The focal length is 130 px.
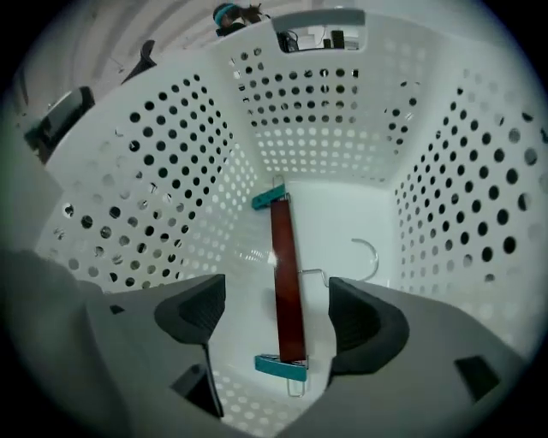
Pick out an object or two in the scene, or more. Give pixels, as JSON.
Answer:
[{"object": "brown wooden hanger", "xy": [288, 291]}]

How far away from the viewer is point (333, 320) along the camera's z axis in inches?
2.65
